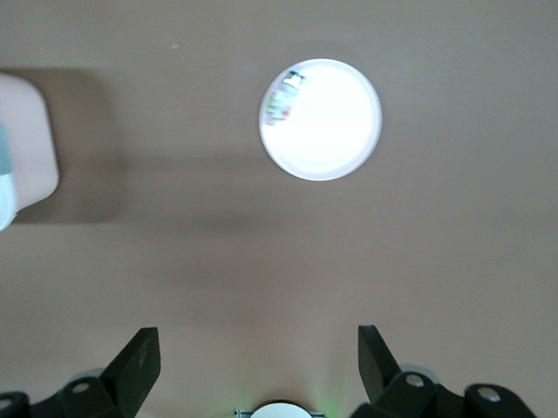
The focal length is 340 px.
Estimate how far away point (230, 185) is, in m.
0.571
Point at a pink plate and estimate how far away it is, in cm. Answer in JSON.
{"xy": [320, 119], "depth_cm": 53.6}
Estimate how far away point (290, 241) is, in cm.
59.4
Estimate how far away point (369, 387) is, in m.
0.129
